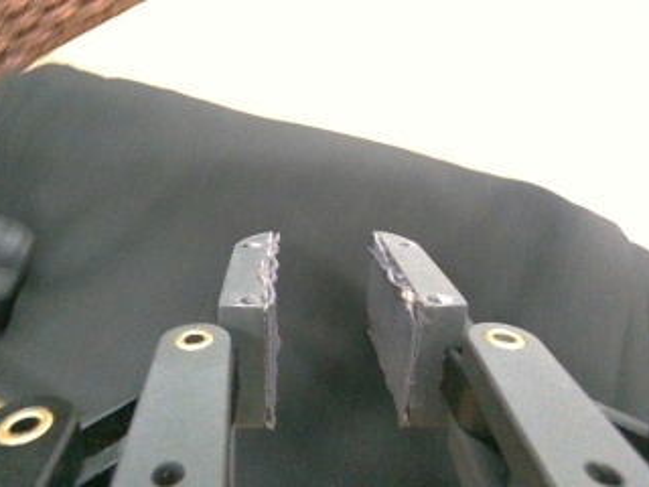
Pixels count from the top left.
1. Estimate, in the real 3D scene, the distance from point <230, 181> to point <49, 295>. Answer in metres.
Roughly 0.088 m
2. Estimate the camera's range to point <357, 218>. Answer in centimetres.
Roughly 17.9 cm
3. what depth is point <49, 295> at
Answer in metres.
Roughly 0.172 m
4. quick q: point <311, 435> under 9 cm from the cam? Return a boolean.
False
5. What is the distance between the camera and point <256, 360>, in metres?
Roughly 0.077 m
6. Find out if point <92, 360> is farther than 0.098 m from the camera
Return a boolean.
True
